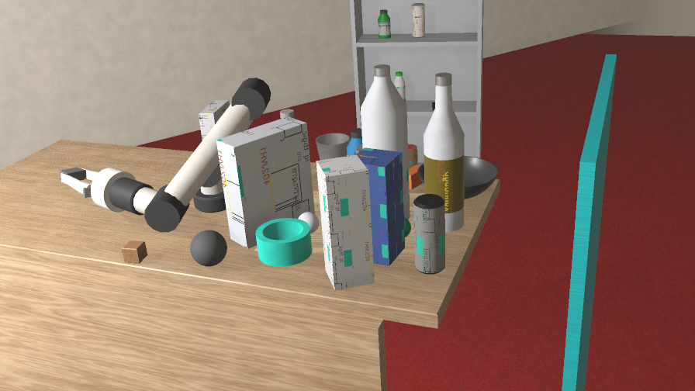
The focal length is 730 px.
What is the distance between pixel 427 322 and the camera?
3.842 ft

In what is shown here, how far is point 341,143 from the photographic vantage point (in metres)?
1.628

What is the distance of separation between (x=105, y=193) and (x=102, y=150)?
0.530 meters

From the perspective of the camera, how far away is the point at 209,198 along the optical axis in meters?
1.535

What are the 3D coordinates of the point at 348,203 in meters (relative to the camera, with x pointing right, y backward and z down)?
(0.002, -1.181, 0.013)

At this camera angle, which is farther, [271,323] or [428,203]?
[428,203]

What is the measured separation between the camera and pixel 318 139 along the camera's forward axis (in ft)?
5.477

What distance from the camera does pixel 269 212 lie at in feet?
4.596

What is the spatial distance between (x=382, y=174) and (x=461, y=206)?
24.4cm

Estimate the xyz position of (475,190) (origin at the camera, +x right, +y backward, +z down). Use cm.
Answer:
(26.2, -148.6, -1.0)

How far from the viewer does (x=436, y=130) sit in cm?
133.4

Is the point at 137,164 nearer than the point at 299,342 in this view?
No

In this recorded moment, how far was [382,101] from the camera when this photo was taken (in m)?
1.344

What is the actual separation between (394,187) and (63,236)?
70.7 cm

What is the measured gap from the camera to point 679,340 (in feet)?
6.796

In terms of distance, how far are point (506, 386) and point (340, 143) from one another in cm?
82.4

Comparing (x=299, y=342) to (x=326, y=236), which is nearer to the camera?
(x=299, y=342)
